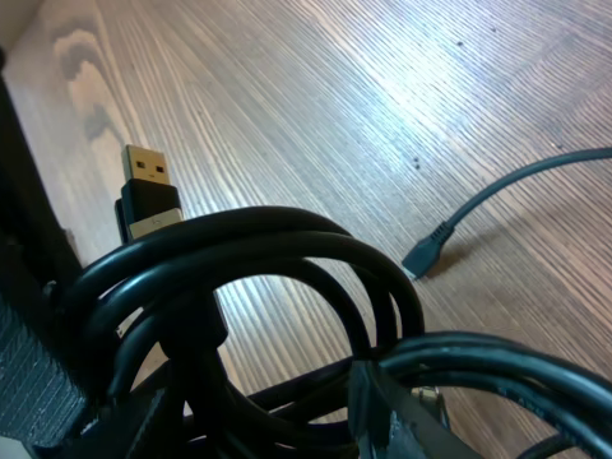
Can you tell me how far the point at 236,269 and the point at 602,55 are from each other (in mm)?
267

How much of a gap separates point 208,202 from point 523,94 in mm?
252

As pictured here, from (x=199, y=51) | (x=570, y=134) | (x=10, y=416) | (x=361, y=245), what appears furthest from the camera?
(x=199, y=51)

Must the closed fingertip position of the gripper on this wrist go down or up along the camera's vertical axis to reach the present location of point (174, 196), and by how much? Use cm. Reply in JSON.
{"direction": "up", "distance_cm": 4.3}

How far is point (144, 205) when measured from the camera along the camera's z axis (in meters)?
0.102

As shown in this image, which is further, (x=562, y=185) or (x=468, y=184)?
(x=468, y=184)

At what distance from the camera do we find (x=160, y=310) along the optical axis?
8.2cm

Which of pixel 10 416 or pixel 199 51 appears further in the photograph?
pixel 199 51

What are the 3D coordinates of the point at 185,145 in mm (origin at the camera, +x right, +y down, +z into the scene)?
(-118, -81, 395)

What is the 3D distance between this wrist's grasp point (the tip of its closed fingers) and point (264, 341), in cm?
22.7

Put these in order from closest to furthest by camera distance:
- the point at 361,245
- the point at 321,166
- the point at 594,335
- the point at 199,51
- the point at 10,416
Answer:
the point at 10,416, the point at 361,245, the point at 594,335, the point at 321,166, the point at 199,51

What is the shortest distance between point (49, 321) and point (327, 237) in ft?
0.188

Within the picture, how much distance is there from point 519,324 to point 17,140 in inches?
9.88

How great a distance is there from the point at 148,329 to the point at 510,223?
0.231m

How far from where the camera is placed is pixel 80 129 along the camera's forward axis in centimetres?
49.2

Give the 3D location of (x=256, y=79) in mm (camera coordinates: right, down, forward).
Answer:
(-45, -134, 367)

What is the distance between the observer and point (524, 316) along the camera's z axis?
0.241 meters

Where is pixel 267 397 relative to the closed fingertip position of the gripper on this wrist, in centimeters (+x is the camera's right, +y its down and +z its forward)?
(-0.3, 1.2, 2.0)

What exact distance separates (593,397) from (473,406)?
174 mm

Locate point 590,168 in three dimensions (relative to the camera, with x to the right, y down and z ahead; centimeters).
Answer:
(15.7, -3.3, 24.0)

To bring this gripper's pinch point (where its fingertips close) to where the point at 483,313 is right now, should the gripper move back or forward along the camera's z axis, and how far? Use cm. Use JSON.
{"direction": "forward", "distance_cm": 15.6}

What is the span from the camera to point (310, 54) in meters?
0.345

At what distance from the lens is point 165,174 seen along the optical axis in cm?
11.1

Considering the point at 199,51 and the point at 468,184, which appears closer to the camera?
the point at 468,184

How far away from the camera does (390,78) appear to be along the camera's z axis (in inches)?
12.06

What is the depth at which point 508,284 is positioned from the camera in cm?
24.7

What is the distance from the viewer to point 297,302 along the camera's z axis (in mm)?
307
